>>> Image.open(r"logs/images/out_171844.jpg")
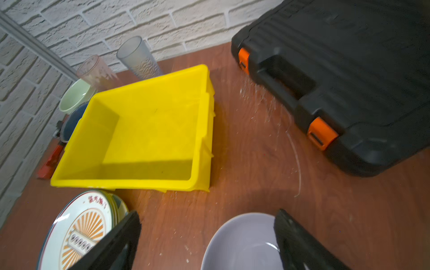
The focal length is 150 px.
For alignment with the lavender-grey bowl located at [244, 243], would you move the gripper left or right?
right

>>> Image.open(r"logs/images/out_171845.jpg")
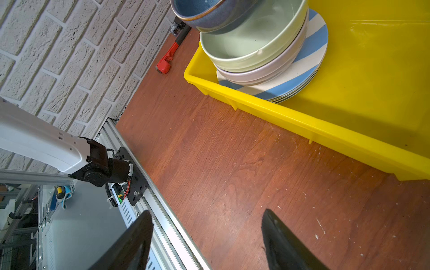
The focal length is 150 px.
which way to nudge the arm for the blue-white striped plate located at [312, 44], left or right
right

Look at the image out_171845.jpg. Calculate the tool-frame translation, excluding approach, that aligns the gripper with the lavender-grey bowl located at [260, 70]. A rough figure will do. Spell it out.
three inches to the right and two inches up

